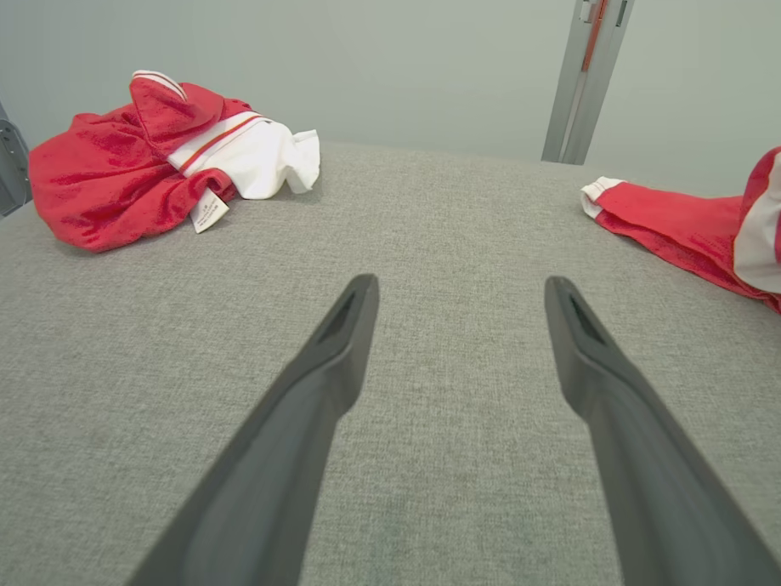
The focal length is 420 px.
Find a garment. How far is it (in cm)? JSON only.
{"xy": [182, 149], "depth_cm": 28.2}
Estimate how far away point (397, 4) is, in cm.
60.7
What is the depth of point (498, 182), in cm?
36.8
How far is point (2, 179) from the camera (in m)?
0.704
